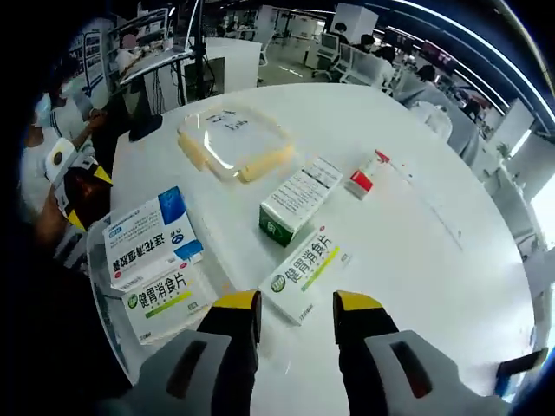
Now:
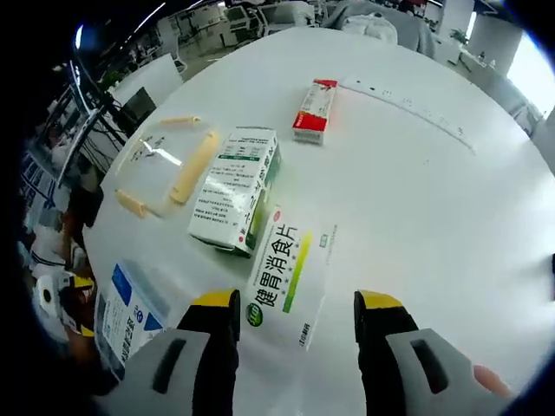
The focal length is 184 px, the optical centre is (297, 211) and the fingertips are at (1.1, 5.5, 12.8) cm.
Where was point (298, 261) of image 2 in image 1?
[325, 261]
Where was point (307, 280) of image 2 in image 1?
[325, 276]
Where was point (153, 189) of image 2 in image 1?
[222, 155]
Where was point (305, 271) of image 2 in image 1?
[326, 270]
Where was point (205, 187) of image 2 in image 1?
[287, 184]
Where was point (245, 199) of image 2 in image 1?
[312, 208]
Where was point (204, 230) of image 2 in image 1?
[277, 210]
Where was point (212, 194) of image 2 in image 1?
[289, 191]
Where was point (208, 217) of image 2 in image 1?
[283, 204]
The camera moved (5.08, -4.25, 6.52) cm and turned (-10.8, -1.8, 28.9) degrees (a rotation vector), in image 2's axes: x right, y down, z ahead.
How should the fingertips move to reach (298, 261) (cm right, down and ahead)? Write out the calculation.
In image 1: (325, 261)
Lens distortion: small
Corrected for the turn = (325, 261) rotated by (10.8, 1.8, -28.9) degrees = (342, 206)
Disparity in y = 206 − 261 = -55 px
Pixels from centre = 206 − 211 = -5 px
Depth = (focal length × move down − pixels from centre × move ahead) / disparity = (184 × (-4.25) − (-5) × 6.52) / (-55) = (-782 − (-32.6)) / (-55) = -749.4 / (-55) = 13.6 cm
Right of the camera = (x − centre x) × depth / focal length = (298 − 297) × 13.6 / 184 = 0.1 cm
Down from the camera = (y − centre y) × depth / focal length = (261 − 211) × 13.6 / 184 = 3.7 cm
From the fingertips = (right, down, depth) − fingertips = (0.1, 3.7, 13.6) − (1.1, 5.5, 12.8) = (-1.0, -1.8, 0.8) cm
Between the fingers? maybe
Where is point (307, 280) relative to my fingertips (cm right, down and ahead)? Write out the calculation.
In image 1: (325, 276)
Lens distortion: small
Corrected for the turn = (325, 276) rotated by (10.8, 1.8, -28.9) degrees = (348, 219)
Disparity in y = 219 − 280 = -61 px
Pixels from centre = 219 − 211 = 8 px
Depth = (focal length × move down − pixels from centre × move ahead) / disparity = (184 × (-4.25) − 8 × 6.52) / (-61) = (-782 − 52.16) / (-61) = -834.16 / (-61) = 13.7 cm
Right of the camera ≈ 0.8 cm
Down from the camera ≈ 5.4 cm
From the fingertips = (right, down, depth) − fingertips = (0.8, 5.4, 13.7) − (1.1, 5.5, 12.8) = (-0.3, -0.1, 0.9) cm
Between the fingers? maybe
